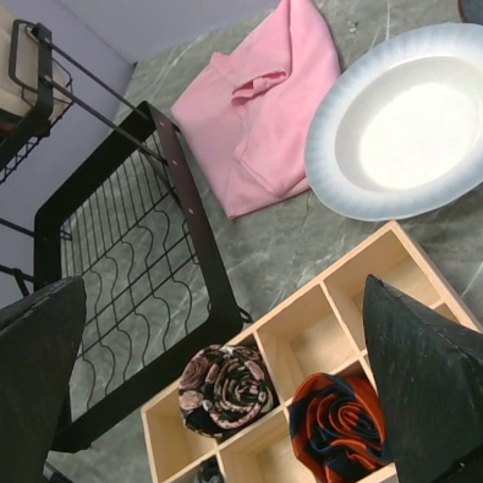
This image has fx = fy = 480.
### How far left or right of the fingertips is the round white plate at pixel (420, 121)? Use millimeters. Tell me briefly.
It's 176 mm to the right.

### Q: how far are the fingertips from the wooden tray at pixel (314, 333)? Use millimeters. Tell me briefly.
About 315 mm straight-line.

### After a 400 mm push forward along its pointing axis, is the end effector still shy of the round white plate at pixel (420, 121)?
no

